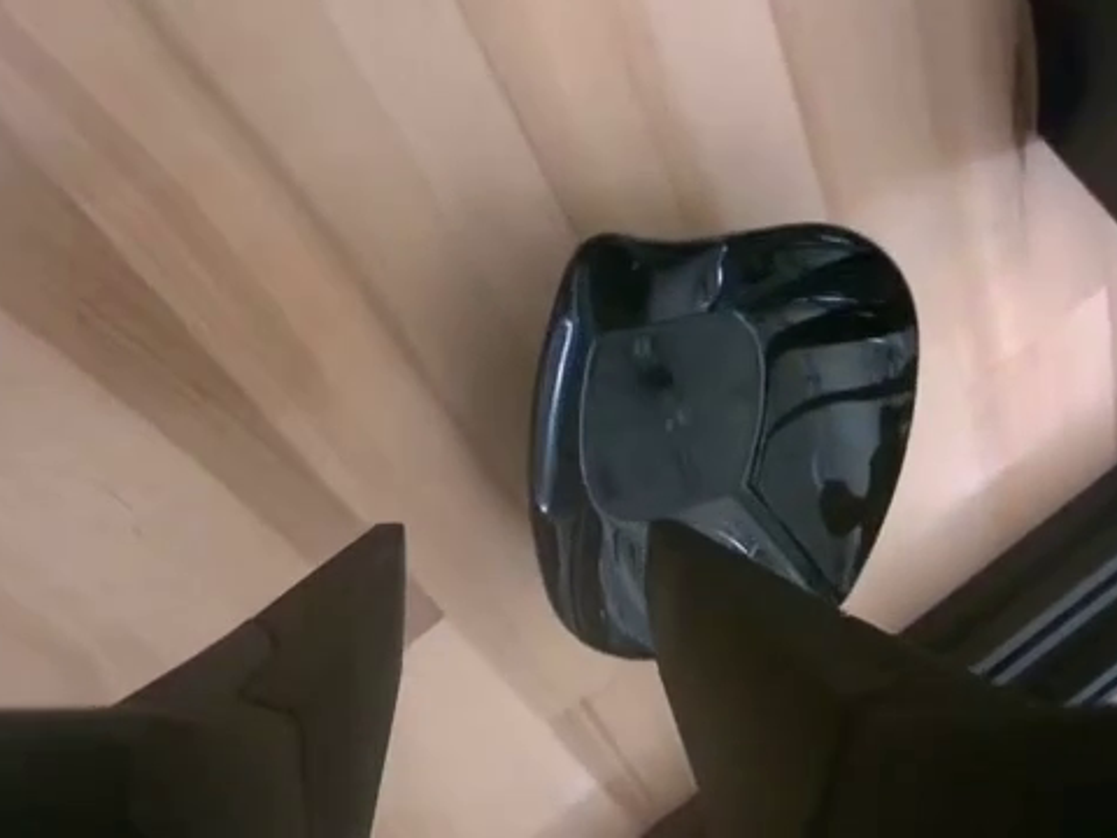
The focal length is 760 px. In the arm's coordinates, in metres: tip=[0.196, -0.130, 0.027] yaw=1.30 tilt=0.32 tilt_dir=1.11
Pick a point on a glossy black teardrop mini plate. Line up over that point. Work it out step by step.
Glossy black teardrop mini plate: at (729, 382)
Spot straight below the gripper: (445, 429)
Gap right in the image ≈ 0.047 m
Gap up in the image ≈ 0.012 m
Image right, in the arm's axes = (cos(yaw), sin(yaw)) = (cos(1.30), sin(1.30)) = (0.267, 0.964)
Image up, in the arm's axes = (-sin(yaw), cos(yaw)) = (-0.964, 0.267)
Move = gap right × image right + gap up × image up = 0.047 × (0.267, 0.964) + 0.012 × (-0.964, 0.267) = (0.001, 0.049) m
New position = tip + move = (0.196, -0.130) + (0.001, 0.049) = (0.197, -0.081) m
Distance to move = √(0.001² + 0.049²) = 0.049 m
Lined up already (within 0.02 m)? 0.049 ≥ 0.02, so no
